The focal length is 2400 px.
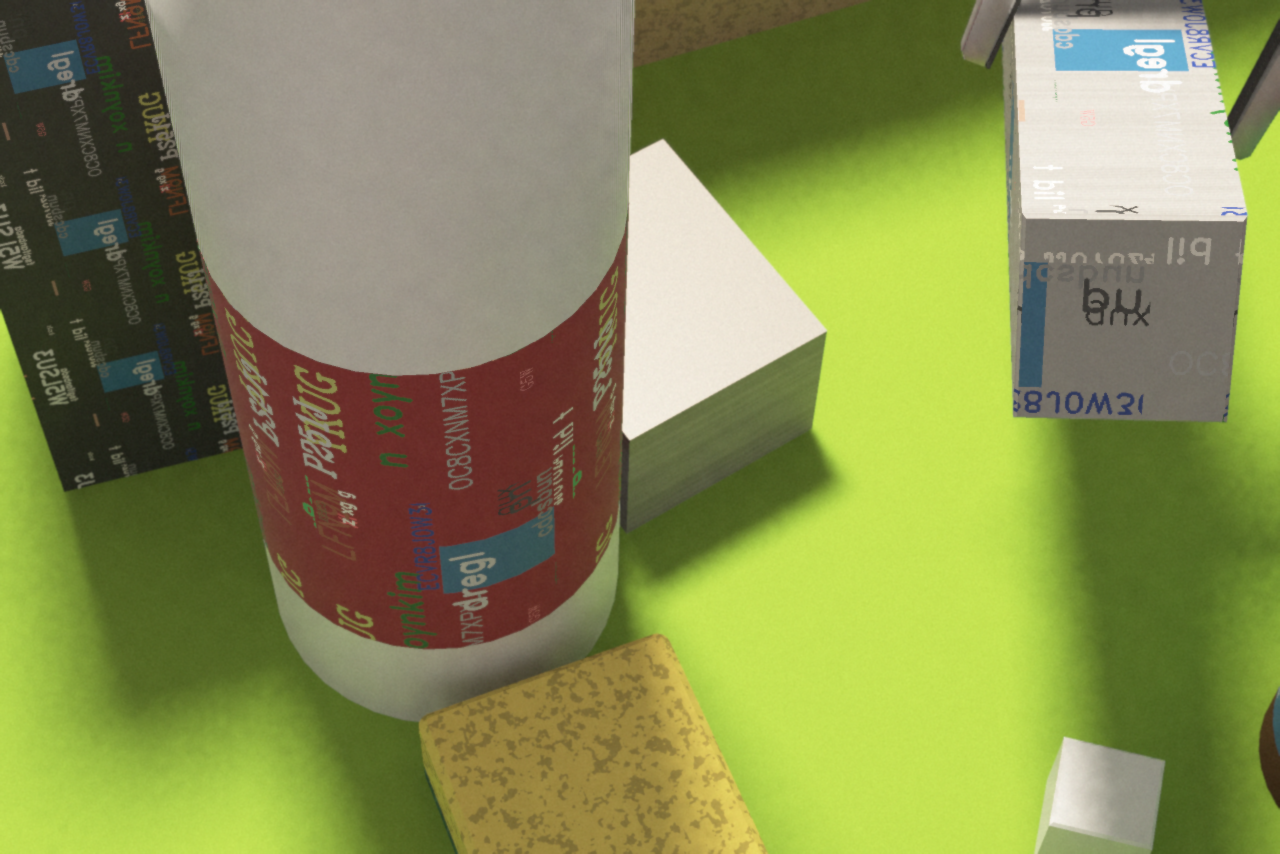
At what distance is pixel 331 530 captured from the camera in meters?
0.52

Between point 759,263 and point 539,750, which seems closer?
point 539,750

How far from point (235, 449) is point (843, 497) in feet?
0.53

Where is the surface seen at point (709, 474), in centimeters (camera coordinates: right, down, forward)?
(1.8, 1.2, 62.8)

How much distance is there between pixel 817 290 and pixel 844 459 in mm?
55

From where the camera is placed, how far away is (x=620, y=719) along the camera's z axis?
0.56 m

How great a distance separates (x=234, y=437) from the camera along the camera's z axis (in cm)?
63.0

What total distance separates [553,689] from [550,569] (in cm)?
3.5

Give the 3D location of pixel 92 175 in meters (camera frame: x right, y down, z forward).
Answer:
(-0.121, -0.055, 0.530)

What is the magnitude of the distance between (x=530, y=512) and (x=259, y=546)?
124 mm

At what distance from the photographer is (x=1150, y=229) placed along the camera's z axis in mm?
453

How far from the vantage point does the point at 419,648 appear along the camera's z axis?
56.1 cm

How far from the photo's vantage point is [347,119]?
15.76 inches

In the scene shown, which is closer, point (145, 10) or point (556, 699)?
point (145, 10)

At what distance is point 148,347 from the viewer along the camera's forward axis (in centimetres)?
58.7

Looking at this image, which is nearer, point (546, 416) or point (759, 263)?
point (546, 416)

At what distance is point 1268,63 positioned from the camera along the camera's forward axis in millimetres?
535

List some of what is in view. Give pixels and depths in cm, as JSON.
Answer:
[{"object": "box", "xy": [1119, 213], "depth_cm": 45.3}]
